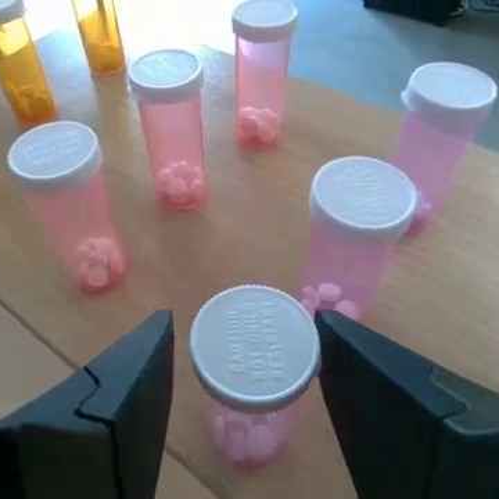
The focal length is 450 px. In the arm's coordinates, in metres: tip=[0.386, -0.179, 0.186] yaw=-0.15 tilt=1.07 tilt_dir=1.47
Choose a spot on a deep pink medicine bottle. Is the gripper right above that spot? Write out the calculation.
Deep pink medicine bottle: at (251, 373)
Going straight down, the gripper lands at: (252, 326)
Gap right in the picture ≈ -0.001 m
Gap up in the picture ≈ -0.018 m
Picture right, in the arm's axes = (cos(yaw), sin(yaw)) = (cos(-0.15), sin(-0.15)) = (0.989, -0.149)
Picture up, in the arm's axes = (-sin(yaw), cos(yaw)) = (0.149, 0.989)
Move = gap right · picture right + gap up · picture up = -0.001 · (0.989, -0.149) + (-0.018) · (0.149, 0.989) = (-0.004, -0.018) m
Target = tip + move = (0.386, -0.179) + (-0.004, -0.018) = (0.382, -0.197) m
Length of the move = √((-0.004)² + (-0.018)²) = 0.018 m
Lined up (within 0.02 m)? 0.018 < 0.02, so yes
